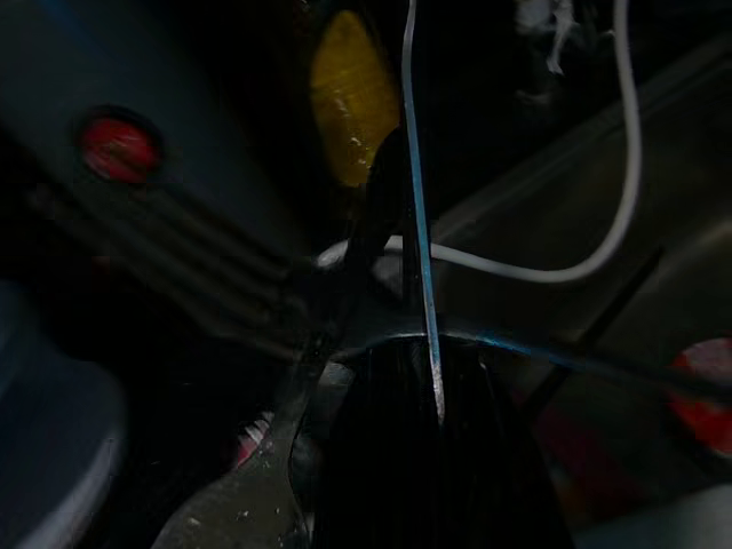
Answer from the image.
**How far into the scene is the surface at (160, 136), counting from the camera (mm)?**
248 millimetres

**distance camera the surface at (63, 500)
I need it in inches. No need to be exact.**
10 inches

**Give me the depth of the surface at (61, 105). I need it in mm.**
224 millimetres

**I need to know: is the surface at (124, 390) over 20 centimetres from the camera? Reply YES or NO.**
YES

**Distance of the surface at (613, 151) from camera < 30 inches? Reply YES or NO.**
YES

